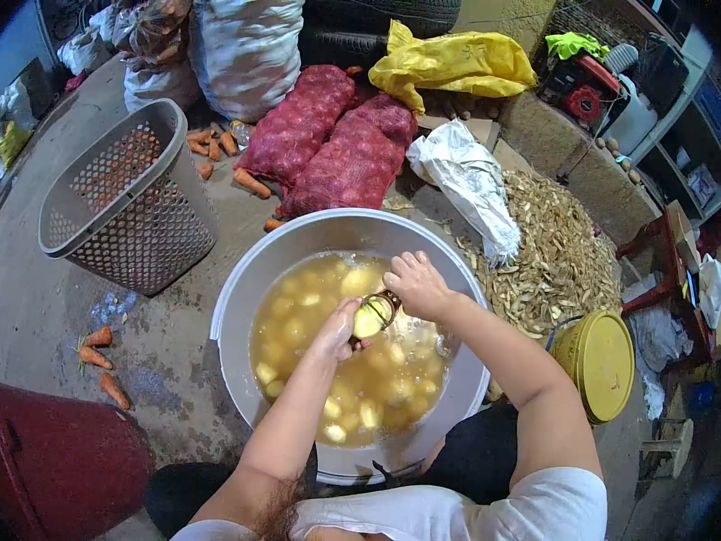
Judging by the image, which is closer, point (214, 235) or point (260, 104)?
point (214, 235)

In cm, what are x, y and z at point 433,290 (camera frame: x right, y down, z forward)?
(11.1, 3.0, 41.0)

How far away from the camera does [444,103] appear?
97.3 centimetres

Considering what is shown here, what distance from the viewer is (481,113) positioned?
1191mm

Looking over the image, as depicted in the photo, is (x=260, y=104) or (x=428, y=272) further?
(x=260, y=104)

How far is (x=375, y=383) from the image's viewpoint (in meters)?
0.592

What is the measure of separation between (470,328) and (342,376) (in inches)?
12.79

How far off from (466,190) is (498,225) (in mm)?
139

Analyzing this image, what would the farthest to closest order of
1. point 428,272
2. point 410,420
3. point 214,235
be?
point 214,235 > point 410,420 > point 428,272

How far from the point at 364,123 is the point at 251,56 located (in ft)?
1.432

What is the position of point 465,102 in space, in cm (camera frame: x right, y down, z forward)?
(47.0, -73.9, 99.1)

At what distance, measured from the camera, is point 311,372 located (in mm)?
355

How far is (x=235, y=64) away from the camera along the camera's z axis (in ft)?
2.055

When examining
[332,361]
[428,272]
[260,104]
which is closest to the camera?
[332,361]

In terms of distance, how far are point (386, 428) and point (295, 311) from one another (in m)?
0.347

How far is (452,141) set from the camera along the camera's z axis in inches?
34.02

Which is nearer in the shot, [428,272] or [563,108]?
[428,272]

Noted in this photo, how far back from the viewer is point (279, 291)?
65.7 cm

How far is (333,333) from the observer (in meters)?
0.382

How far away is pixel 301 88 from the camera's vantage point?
32.62 inches

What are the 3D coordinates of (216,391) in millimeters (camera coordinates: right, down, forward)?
(-372, 314, 599)

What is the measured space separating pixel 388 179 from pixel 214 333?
25.10 inches

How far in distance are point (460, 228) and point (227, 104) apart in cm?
94.1
